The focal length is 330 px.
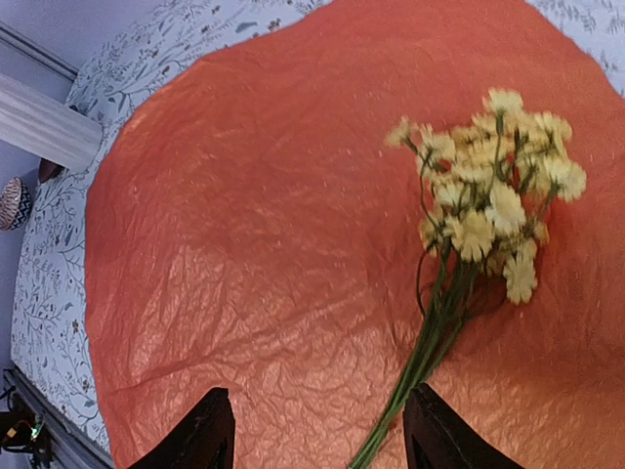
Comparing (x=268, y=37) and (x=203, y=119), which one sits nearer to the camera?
(x=203, y=119)

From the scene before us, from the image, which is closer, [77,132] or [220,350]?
[220,350]

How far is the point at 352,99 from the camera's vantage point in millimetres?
233

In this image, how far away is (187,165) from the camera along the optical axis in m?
0.268

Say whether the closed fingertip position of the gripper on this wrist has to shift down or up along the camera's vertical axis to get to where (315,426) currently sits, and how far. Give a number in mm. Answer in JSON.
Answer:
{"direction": "down", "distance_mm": 69}

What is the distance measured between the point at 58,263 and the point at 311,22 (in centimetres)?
46.6

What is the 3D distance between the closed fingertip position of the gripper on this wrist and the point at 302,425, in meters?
0.120

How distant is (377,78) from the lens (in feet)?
0.750

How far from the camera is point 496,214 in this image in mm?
123

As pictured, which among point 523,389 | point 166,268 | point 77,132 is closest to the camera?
point 523,389

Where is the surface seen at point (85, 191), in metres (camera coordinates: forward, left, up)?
(0.395, 0.326, 0.060)

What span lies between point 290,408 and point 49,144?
0.444 m

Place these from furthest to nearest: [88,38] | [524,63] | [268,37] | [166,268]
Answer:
[88,38]
[268,37]
[166,268]
[524,63]

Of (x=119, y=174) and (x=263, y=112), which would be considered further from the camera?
(x=119, y=174)

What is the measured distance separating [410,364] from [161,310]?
0.686 ft

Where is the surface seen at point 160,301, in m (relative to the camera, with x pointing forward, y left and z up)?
(0.263, 0.132, -0.059)

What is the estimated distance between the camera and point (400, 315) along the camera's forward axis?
0.589 feet

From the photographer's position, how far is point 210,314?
9.40 inches

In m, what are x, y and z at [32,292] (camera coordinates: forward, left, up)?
(0.430, 0.491, -0.104)

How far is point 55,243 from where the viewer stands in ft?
1.357

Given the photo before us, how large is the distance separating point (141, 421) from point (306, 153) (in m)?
0.279

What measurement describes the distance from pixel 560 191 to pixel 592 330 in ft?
0.248

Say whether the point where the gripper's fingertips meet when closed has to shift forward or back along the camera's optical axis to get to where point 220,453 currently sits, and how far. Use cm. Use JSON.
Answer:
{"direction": "back", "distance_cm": 1.7}

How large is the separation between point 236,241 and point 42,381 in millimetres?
446

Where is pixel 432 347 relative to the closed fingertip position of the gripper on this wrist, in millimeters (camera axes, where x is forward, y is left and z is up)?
(60, -58, -5)

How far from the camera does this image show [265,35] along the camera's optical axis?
0.971ft

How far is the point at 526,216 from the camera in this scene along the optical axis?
0.159 meters
